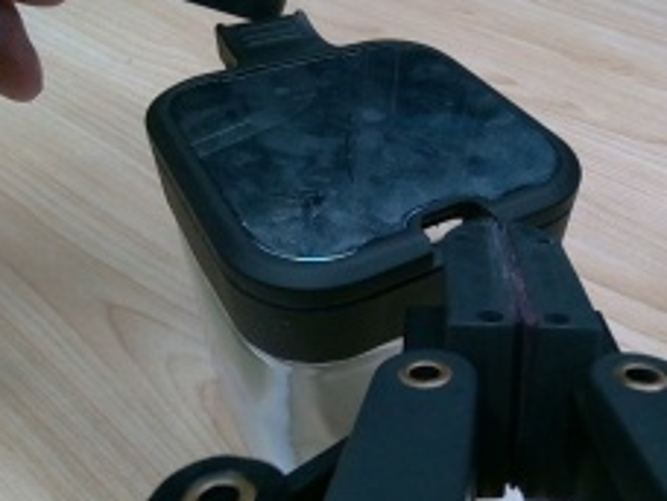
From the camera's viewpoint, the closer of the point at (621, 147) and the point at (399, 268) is the point at (399, 268).
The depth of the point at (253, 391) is 137mm.
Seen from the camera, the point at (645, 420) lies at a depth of 60mm.
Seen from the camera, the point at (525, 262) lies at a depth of 88mm.
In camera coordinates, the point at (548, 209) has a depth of 101mm.
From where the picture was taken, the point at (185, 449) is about 176mm away.
